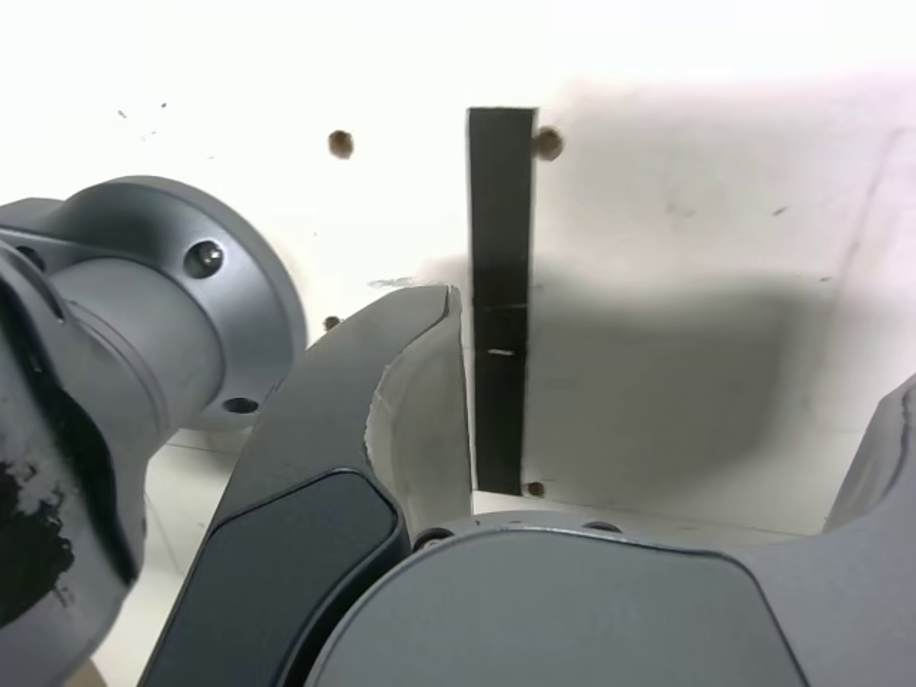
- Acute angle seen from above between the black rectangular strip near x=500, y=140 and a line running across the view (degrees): 88
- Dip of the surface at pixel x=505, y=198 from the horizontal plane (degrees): 0
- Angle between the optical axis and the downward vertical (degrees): 32
